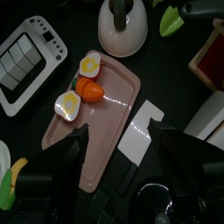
In this picture, how far from the camera is the pink tray at pixel <118, 96>?
[A] 31.4 cm
[B] 15.0 cm
[C] 3.4 cm
[D] 7.2 cm
[A] 31.4 cm
What depth would a depth sensor at the camera report for point <140, 158>?
[A] 27.7 cm
[B] 45.8 cm
[C] 10.2 cm
[D] 16.8 cm
[A] 27.7 cm
Please report the distance between the lens and point <108, 108>.
[A] 4.1 cm
[B] 31.1 cm
[C] 8.1 cm
[D] 15.9 cm
[B] 31.1 cm
How far off is point <106, 30> from whoever took this picture?
[A] 30.3 cm
[B] 5.1 cm
[C] 9.2 cm
[D] 16.7 cm
[A] 30.3 cm
How much distance lies between point <140, 158> and the pink tray at pixel <118, 96>, point to point?
[A] 2.4 cm
[B] 24.0 cm
[C] 11.2 cm
[D] 5.2 cm
[C] 11.2 cm
How far away from the viewer does point <53, 17> sit?
[A] 22.8 cm
[B] 40.0 cm
[C] 70.4 cm
[D] 123.8 cm
[B] 40.0 cm
At what distance from the camera does point <132, 26> appear?
[A] 48.7 cm
[B] 81.9 cm
[C] 29.0 cm
[C] 29.0 cm
